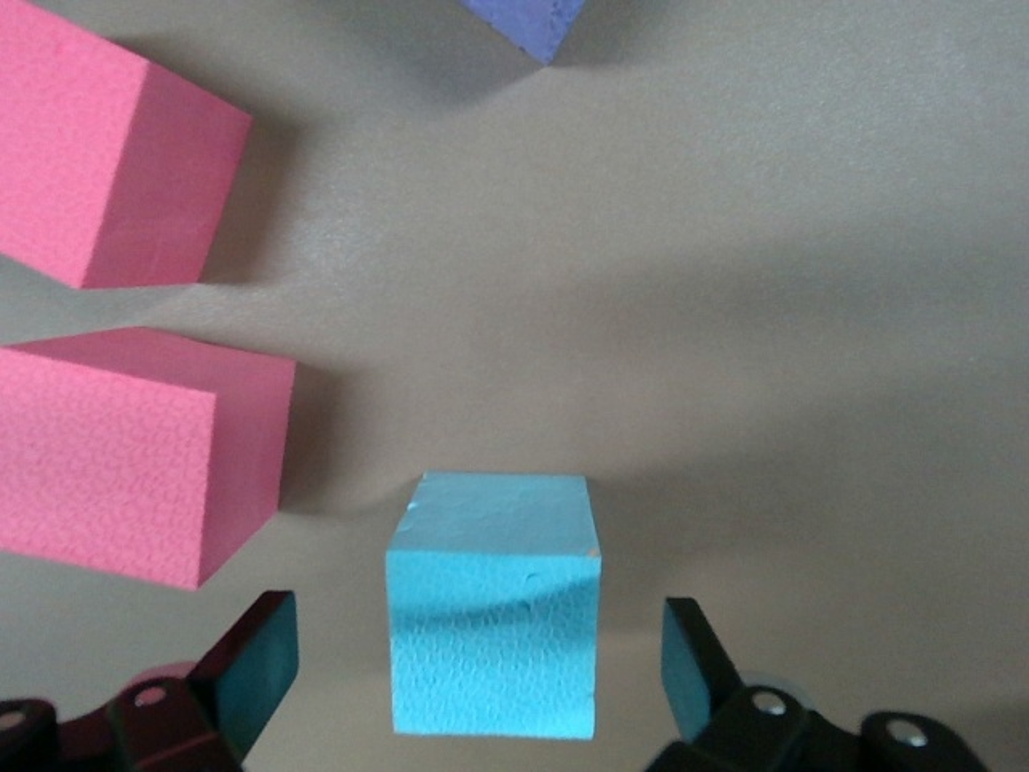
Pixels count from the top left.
open gripper how much for the light blue block? Use millimeters. Just the number. -> 57
How long is the light blue block please? Use millimeters. Just the number. -> 81
Report the depth value at the light blue block. Use millimeters. Just the number. -> 170
